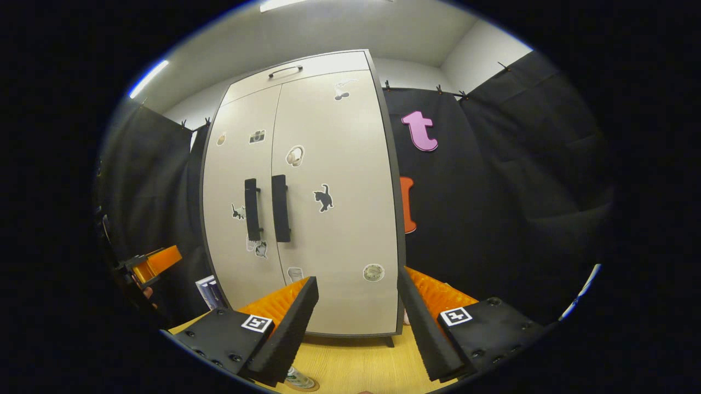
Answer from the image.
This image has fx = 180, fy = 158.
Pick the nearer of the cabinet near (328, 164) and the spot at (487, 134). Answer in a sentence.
Between the cabinet near (328, 164) and the spot at (487, 134), the lens is nearest to the cabinet near (328, 164).

